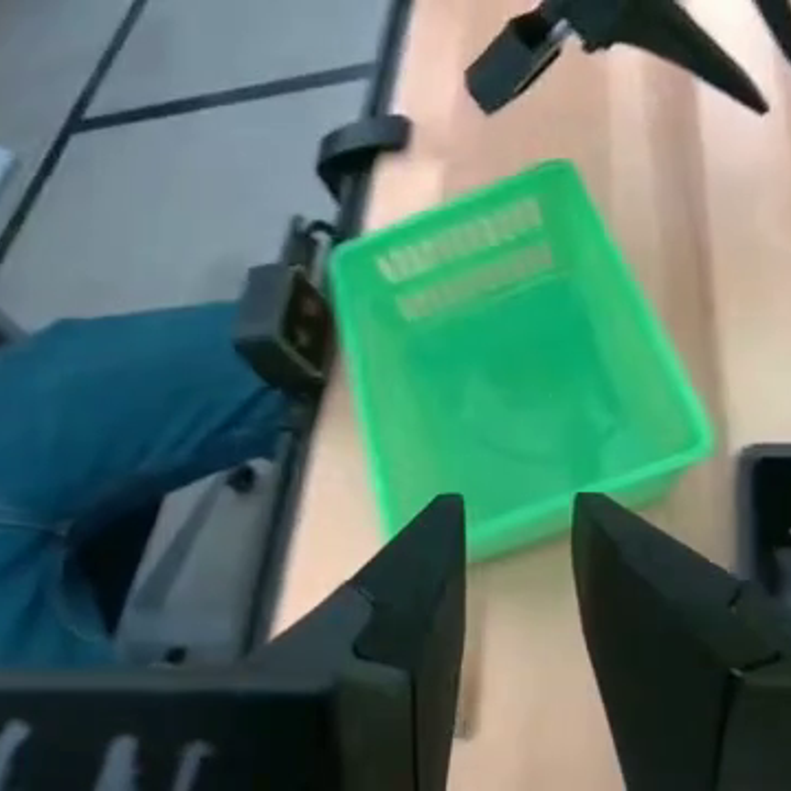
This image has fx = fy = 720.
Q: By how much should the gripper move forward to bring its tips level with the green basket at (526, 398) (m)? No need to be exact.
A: The green basket at (526, 398) is 0.19 meters ahead.
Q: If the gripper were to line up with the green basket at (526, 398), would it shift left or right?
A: I'm going with right.
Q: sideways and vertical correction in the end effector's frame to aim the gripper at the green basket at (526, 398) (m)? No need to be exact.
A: Go 0.02 meters right and 0.05 meters down.
